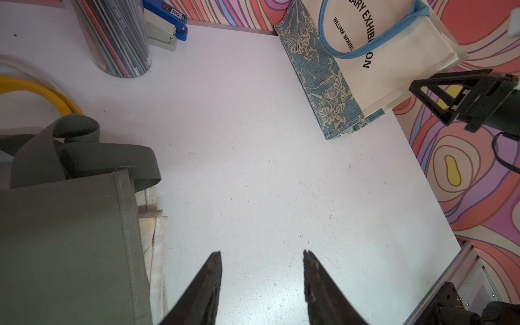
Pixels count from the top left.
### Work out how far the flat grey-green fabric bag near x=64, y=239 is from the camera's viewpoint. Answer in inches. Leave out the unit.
7.1

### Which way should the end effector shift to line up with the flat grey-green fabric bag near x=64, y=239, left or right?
left

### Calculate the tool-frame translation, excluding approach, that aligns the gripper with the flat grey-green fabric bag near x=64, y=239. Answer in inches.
7.7 to the left, 2.3 down

